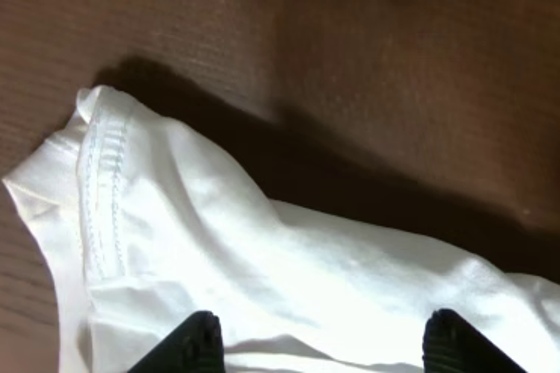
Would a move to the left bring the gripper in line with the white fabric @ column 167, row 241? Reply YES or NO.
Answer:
YES
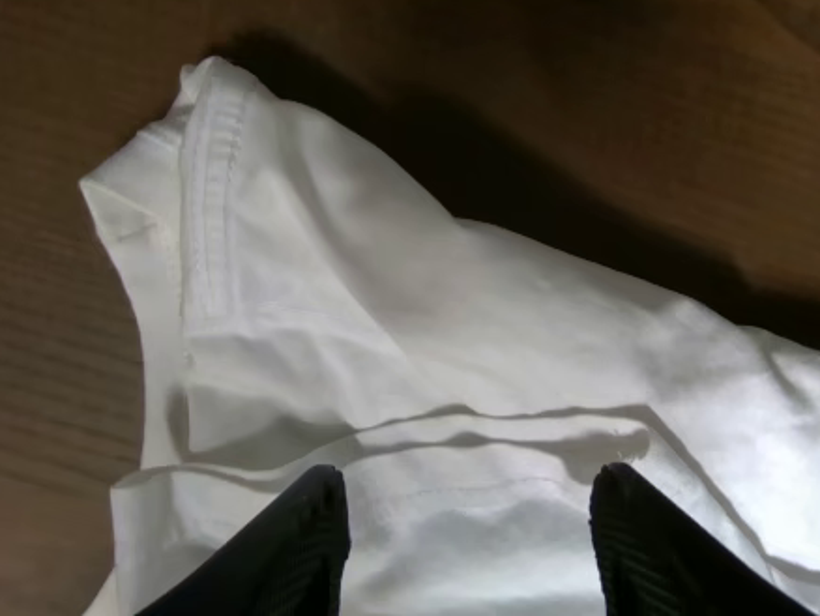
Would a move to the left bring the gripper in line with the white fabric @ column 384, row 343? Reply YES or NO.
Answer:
YES
